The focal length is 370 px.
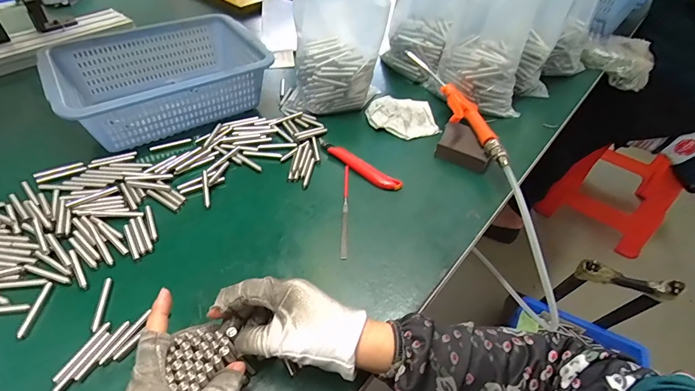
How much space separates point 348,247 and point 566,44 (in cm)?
67.1

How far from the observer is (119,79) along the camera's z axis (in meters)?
0.670

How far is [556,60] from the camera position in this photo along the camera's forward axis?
0.802m

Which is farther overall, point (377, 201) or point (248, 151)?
point (248, 151)

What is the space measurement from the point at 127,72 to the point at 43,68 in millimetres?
151

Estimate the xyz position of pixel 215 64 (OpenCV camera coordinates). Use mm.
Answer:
(-267, -264, 744)

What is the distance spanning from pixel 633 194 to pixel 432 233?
225.7cm

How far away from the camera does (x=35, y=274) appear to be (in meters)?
0.402

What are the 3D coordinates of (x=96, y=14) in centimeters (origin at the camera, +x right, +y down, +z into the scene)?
(-58.3, -41.9, 85.7)

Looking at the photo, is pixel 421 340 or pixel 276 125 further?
pixel 276 125

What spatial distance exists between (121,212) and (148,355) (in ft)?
0.835

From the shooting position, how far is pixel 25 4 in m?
0.759

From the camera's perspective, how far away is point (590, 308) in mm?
1035

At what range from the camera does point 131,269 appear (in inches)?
16.20

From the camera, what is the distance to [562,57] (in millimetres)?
795

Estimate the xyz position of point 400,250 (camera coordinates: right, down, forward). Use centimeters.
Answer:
(6.4, 6.7, 44.6)

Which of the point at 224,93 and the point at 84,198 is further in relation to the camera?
the point at 224,93

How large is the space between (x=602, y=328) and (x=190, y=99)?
1.196m

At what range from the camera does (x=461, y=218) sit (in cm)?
49.2

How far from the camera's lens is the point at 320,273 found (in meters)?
0.419

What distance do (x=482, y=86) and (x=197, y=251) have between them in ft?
1.745

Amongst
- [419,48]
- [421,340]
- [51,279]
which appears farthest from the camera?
[419,48]

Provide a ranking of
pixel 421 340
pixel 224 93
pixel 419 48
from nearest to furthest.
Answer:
pixel 421 340 < pixel 224 93 < pixel 419 48
